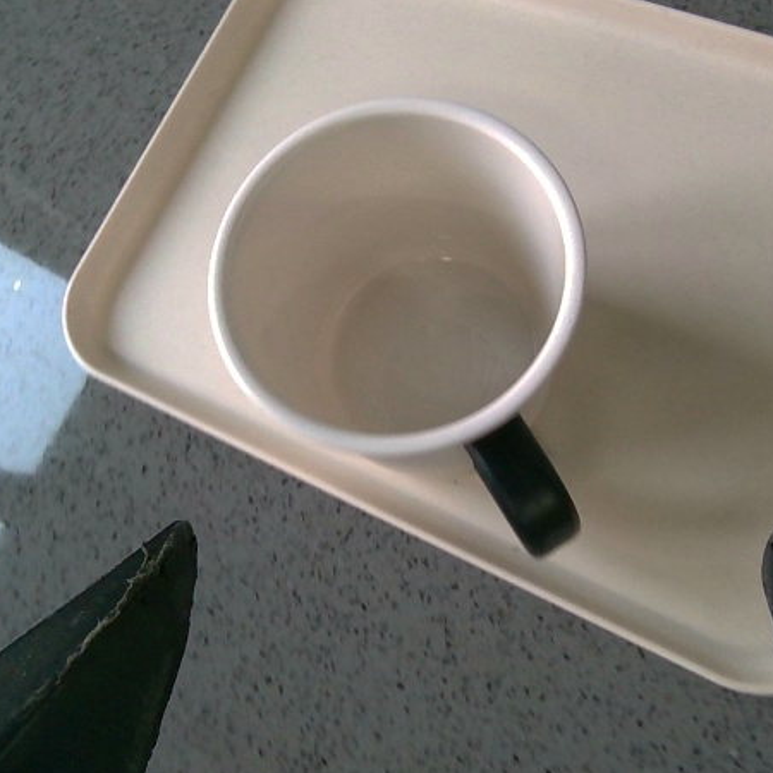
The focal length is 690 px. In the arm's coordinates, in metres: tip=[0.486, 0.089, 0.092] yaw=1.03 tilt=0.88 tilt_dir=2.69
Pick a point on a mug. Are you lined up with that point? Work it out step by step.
Mug: at (395, 287)
Spot straight below the gripper: (491, 600)
Offset right in the image ~ -0.032 m
Offset up in the image ~ 0.112 m
Image right, in the arm's axes = (cos(yaw), sin(yaw)) = (cos(1.03), sin(1.03)) = (0.515, 0.857)
Image up, in the arm's axes = (-sin(yaw), cos(yaw)) = (-0.857, 0.515)
Move = offset right * image right + offset up * image up = -0.032 * (0.515, 0.857) + 0.112 * (-0.857, 0.515) = (-0.112, 0.030) m
Target = tip + move = (0.486, 0.089) + (-0.112, 0.030) = (0.374, 0.119) m
Length of the move = sqrt((-0.112)**2 + 0.030**2) = 0.116 m
Lined up (within 0.02 m)? 0.116 >= 0.02, so no
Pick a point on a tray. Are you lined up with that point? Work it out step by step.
Tray: at (754, 382)
Spot straight below the gripper: (491, 600)
Offset right in the image ~ 0.093 m
Offset up in the image ~ 0.072 m
Image right, in the arm's axes = (cos(yaw), sin(yaw)) = (cos(1.03), sin(1.03)) = (0.515, 0.857)
Image up, in the arm's axes = (-sin(yaw), cos(yaw)) = (-0.857, 0.515)
Move = offset right * image right + offset up * image up = 0.093 * (0.515, 0.857) + 0.072 * (-0.857, 0.515) = (-0.014, 0.117) m
Target = tip + move = (0.486, 0.089) + (-0.014, 0.117) = (0.472, 0.206) m
Length of the move = sqrt((-0.014)**2 + 0.117**2) = 0.118 m
Lined up (within 0.02 m)? 0.118 >= 0.02, so no
